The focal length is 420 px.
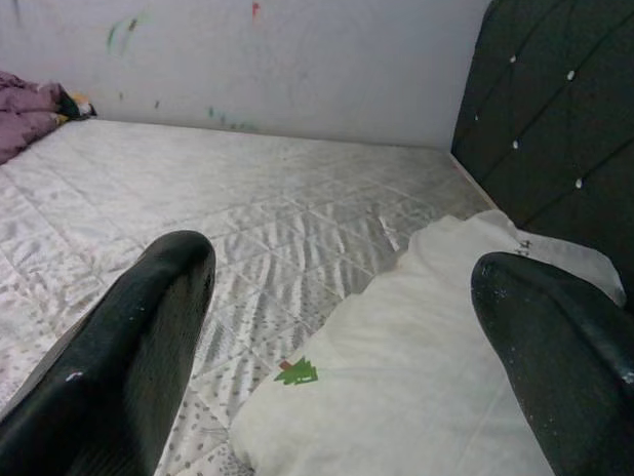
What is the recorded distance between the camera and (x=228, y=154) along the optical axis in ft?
3.983

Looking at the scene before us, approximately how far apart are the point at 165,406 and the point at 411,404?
0.321 metres

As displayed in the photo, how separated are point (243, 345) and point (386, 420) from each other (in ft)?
0.949

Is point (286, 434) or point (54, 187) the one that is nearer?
point (286, 434)

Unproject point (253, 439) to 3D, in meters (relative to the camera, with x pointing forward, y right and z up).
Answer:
(0.380, -0.057, -0.183)

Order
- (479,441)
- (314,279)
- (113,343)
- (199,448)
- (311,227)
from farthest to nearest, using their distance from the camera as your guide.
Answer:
(311,227)
(314,279)
(199,448)
(479,441)
(113,343)

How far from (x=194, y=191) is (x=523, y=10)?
900 millimetres

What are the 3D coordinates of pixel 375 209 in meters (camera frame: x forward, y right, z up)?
(0.996, 0.140, 0.067)

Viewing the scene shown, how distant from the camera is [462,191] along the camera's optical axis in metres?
1.141

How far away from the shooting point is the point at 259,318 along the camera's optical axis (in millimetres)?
642

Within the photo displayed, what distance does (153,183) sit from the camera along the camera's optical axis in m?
1.007

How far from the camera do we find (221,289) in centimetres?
69.1

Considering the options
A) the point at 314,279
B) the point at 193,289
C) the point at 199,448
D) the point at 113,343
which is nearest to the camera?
the point at 113,343

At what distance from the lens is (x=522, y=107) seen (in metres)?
0.968

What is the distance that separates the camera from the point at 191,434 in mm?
469

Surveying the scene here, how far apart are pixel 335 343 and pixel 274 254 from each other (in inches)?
14.83

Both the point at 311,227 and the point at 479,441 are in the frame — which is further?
the point at 311,227

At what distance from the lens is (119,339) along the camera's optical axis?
62mm

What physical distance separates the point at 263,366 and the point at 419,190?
28.53 inches

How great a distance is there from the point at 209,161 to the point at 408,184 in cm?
55.4

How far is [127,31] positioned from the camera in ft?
4.155

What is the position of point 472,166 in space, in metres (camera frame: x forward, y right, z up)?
(1.224, 0.458, 0.210)

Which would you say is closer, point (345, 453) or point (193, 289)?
point (193, 289)
